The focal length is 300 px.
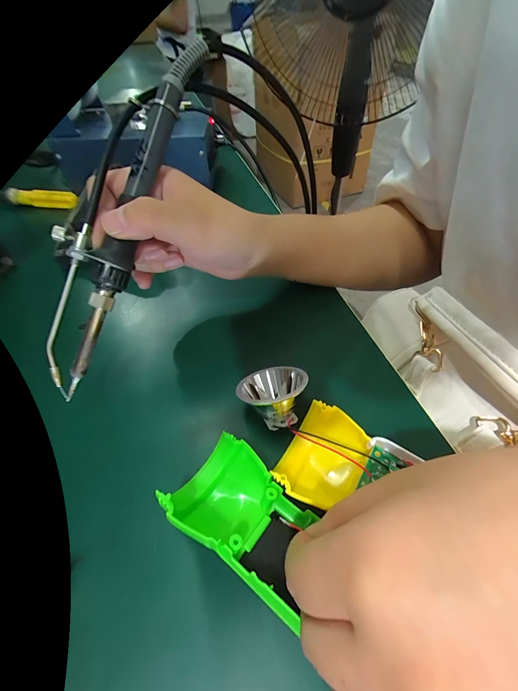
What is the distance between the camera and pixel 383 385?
216 mm

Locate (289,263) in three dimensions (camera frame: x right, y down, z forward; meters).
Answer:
(0.023, -0.062, 0.231)

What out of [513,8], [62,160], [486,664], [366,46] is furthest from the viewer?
[366,46]

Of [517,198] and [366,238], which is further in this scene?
[366,238]

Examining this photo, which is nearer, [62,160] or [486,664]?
[486,664]

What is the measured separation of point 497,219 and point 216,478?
0.709ft

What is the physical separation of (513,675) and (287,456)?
0.120 metres

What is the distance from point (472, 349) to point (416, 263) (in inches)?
5.32

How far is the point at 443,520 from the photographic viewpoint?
78 millimetres

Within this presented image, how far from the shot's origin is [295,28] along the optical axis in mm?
559

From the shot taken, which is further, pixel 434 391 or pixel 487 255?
pixel 434 391

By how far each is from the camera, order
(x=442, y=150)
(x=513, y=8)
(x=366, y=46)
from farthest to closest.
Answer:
1. (x=366, y=46)
2. (x=442, y=150)
3. (x=513, y=8)

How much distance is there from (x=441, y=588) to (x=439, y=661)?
0.013 meters

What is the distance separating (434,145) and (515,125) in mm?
72

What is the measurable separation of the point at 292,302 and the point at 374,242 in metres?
0.084

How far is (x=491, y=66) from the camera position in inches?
6.43

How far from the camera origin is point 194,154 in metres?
0.341

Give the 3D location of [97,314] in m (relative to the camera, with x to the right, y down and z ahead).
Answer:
(-0.093, -0.018, 0.174)

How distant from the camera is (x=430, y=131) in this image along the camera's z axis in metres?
0.218

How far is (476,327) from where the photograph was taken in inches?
6.86

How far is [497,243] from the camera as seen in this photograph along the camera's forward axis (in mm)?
176

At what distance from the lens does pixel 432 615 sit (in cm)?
6.9

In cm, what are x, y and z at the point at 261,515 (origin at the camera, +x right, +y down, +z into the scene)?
(0.1, 8.7, 15.5)
